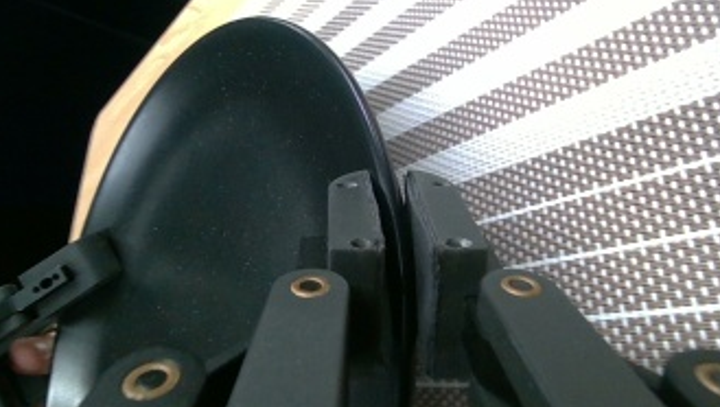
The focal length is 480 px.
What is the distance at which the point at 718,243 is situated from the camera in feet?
0.279

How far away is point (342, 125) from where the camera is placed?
0.135m

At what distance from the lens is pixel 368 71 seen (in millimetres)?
172

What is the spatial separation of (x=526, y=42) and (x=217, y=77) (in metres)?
0.127

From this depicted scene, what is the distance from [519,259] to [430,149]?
44 mm

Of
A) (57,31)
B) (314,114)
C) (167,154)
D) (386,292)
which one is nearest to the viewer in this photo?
(386,292)

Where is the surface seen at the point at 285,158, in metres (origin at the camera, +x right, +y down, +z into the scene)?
(-0.027, -0.016, 0.170)

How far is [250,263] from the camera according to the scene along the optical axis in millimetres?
176

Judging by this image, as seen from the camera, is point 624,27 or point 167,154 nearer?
point 624,27

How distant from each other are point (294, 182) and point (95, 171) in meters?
0.405

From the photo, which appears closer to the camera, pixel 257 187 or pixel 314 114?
pixel 314 114

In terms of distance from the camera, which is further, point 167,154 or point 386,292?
point 167,154

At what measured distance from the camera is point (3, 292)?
8.40 inches

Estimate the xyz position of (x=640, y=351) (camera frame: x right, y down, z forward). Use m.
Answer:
(0.053, 0.028, 0.091)

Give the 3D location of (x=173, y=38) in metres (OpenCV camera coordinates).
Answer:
(-0.150, -0.133, 0.373)

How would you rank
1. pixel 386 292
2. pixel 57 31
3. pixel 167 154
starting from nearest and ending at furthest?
pixel 386 292
pixel 167 154
pixel 57 31

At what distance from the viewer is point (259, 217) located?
17.7 cm

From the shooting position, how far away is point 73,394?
21.1 cm

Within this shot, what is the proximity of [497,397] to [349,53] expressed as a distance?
0.146 metres

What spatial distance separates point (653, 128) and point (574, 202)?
2.1 cm

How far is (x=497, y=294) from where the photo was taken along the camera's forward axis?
0.222ft

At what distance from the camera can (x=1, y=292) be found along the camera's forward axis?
21.3cm

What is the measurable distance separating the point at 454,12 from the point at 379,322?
0.343 feet
